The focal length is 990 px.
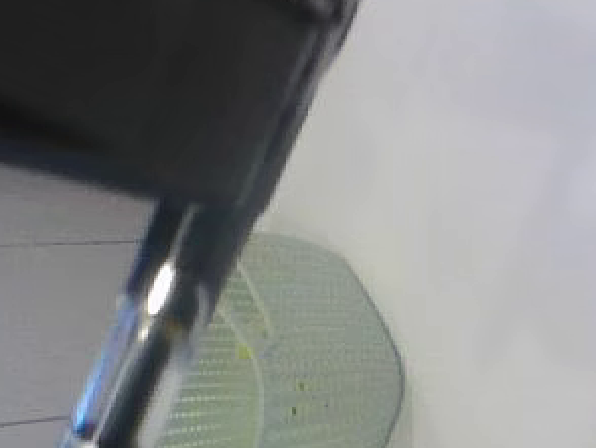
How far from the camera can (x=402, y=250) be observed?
1.767 feet

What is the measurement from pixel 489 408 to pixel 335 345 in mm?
85

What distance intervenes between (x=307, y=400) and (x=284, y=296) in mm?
59

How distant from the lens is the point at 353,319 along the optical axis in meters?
0.540

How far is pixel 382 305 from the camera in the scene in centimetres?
55.6

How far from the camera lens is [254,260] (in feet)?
1.774

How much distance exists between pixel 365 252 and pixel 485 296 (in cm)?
10.5

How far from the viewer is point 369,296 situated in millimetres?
566

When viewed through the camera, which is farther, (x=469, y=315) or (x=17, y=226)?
(x=17, y=226)

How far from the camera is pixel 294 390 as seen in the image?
1.618ft

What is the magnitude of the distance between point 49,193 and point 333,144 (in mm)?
1286

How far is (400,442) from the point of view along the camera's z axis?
54.6cm

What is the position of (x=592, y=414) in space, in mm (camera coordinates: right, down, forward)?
(120, 79, 420)

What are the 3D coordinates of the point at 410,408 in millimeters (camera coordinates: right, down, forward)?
(60, 99, 535)

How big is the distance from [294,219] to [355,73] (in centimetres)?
11.1

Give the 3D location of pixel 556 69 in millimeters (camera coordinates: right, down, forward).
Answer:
(107, -63, 435)

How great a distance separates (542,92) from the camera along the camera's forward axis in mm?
442

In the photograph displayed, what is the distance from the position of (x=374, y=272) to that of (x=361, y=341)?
48mm

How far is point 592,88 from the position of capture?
0.417 meters
